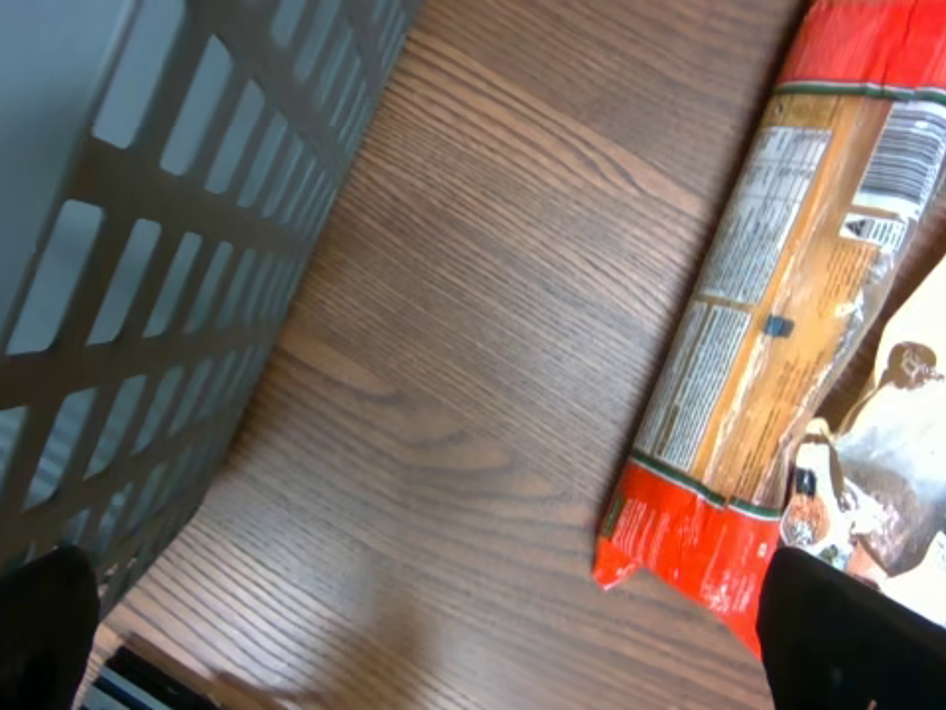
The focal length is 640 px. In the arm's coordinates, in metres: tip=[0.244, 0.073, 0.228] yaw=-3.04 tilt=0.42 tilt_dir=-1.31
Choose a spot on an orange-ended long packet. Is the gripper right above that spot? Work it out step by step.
Orange-ended long packet: pixel (893, 62)
Spot straight below the gripper: (446, 404)
Error right in the image ≈ 0.180 m
Error up in the image ≈ 0.148 m
Image right, in the arm's axes = (cos(yaw), sin(yaw)) = (cos(-3.04), sin(-3.04)) = (-0.995, -0.101)
Image up, in the arm's axes = (-sin(yaw), cos(yaw)) = (0.101, -0.995)
Move = error right * image right + error up * image up = 0.180 * (-0.995, -0.101) + 0.148 * (0.101, -0.995) = (-0.164, -0.165) m
Goal = tip + move = (0.244, 0.073) + (-0.164, -0.165) = (0.080, -0.092) m
Length of the move = sqrt((-0.164)^2 + (-0.165)^2) = 0.233 m
Lined up (within 0.02 m)? 0.233 >= 0.02, so no
